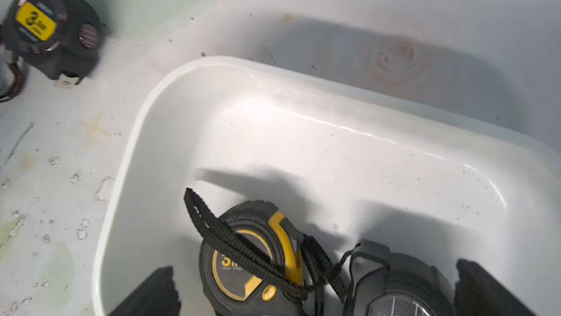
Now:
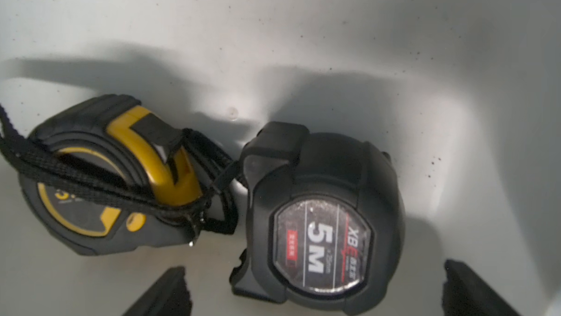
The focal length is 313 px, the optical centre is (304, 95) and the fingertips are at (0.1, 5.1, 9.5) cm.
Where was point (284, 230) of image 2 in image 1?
out of view
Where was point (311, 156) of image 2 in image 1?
[398, 266]
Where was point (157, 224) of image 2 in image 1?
[282, 298]
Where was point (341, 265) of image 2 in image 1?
out of view
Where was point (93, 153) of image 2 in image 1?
[257, 236]
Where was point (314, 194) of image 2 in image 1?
[401, 293]
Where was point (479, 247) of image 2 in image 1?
out of view
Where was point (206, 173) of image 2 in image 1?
[308, 272]
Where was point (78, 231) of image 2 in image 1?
[226, 293]
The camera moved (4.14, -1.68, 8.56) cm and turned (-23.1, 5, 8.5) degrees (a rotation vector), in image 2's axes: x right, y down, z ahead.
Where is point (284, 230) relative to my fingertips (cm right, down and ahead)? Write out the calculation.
Match in image 1: out of view, so can't triangulate
Estimated depth: about 11.5 cm
Right of the camera: about -0.7 cm
Down from the camera: about 4.6 cm
From the fingertips = (right, down, depth) - fingertips = (-0.7, 4.6, 11.5) - (0.1, 5.1, 9.5) = (-0.8, -0.5, 2.0) cm
Between the fingers? no
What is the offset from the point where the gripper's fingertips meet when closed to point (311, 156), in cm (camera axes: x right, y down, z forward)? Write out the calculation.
Match in image 1: (398, 266)
Lens distortion: small
Without the rotation = (398, 266) rotated by (23.1, -5, -8.5) degrees = (372, 113)
Parallax in x = 372 - 311 = 61 px
Pixels from centre = 372 - 304 = 68 px
Depth = (focal length * move right - pixels from centre * move ahead) / parallax = (313 * 4.14 - 68 * 8.56) / 61 = (1295.82 - 582.08) / 61 = 713.74 / 61 = 11.7 cm
Right of the camera: about 0.3 cm
Down from the camera: about 2.1 cm
From the fingertips = (right, down, depth) - fingertips = (0.3, 2.1, 11.7) - (0.1, 5.1, 9.5) = (0.2, -3.0, 2.2) cm
Between the fingers? no
